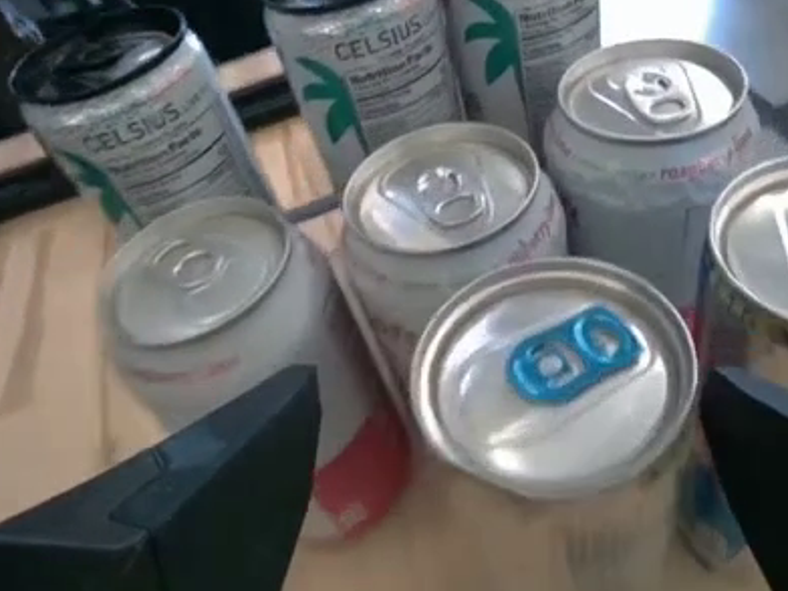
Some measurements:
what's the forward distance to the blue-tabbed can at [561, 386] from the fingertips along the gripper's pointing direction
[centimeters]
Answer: 1.3 centimeters
